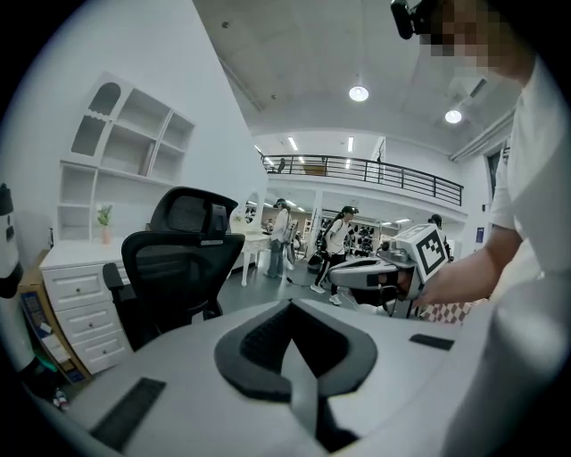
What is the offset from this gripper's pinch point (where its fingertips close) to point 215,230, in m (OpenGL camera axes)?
(-0.258, 0.048, -0.331)

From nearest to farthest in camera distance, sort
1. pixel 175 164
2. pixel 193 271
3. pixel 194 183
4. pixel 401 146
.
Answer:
pixel 193 271, pixel 175 164, pixel 194 183, pixel 401 146

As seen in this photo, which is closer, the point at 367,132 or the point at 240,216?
the point at 240,216

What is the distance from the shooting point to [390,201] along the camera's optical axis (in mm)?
3735

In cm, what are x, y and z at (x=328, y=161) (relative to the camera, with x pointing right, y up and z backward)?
(157.4, 255.4, -461.9)

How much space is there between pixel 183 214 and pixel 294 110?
6267 millimetres

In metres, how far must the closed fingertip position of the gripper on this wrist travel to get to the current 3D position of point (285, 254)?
2.728

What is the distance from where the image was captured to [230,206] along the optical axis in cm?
55.0

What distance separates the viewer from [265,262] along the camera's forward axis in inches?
137.28

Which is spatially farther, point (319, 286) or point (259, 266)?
point (259, 266)

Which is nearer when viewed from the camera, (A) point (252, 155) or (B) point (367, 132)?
(A) point (252, 155)

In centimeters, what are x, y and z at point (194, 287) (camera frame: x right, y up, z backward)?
(-38.0, -24.1, -46.3)

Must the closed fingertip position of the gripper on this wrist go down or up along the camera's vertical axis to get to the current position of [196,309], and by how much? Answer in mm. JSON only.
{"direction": "down", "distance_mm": 300}

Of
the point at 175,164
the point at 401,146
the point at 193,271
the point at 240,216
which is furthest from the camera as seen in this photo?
the point at 401,146

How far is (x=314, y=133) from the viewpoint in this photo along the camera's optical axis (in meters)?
5.725

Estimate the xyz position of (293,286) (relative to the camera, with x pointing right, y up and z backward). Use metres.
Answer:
(0.120, -1.085, -2.443)

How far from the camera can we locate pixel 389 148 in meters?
3.809

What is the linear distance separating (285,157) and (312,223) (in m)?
3.304

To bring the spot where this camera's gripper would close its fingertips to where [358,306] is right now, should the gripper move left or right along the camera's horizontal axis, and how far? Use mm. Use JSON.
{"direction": "right", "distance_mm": 1201}

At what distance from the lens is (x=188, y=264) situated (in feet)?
1.387

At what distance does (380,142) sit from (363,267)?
7016mm

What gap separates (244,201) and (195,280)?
6.548ft

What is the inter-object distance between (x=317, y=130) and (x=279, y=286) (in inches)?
225.76

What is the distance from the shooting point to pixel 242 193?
2.173 m

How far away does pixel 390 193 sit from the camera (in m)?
3.693

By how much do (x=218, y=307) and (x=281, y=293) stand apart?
62.94 inches

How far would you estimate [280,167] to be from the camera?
5569 mm
